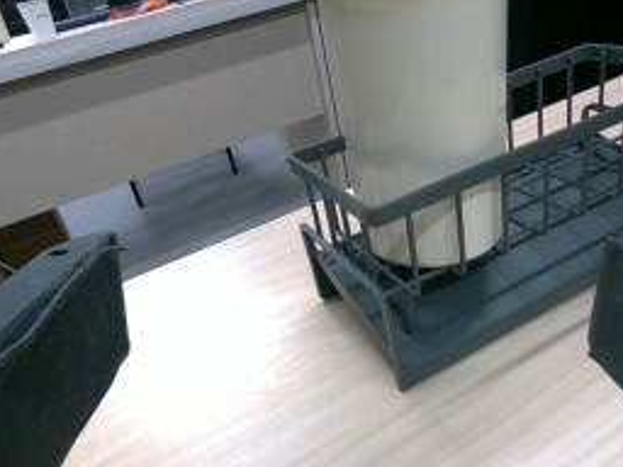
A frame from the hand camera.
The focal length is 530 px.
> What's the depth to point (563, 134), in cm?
approximately 24.6cm
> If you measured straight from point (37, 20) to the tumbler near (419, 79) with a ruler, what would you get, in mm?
approximately 1365mm
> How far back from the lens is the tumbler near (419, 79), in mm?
approximately 216mm
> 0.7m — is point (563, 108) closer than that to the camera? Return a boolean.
true
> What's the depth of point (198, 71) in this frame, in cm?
approximately 143.5cm
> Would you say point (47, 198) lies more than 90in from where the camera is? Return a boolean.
false
